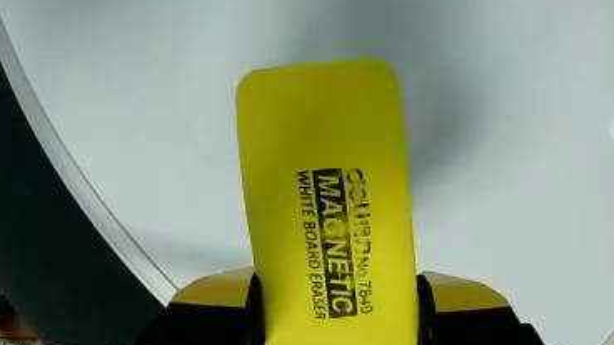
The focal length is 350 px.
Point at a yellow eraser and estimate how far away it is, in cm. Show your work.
Position in the image: (322, 124)
Opposite edges: (250, 237), (411, 222)
Span in pixels = sqrt((411 - 250)^2 + (237 - 222)^2) = 162 px
Real span: about 4.7 cm
Distance = focal length * real span / span in pixels = 350 * 4.7 / 162 = 10.2 cm
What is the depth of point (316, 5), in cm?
16.9
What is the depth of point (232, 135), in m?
0.168
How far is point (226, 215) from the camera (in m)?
0.168
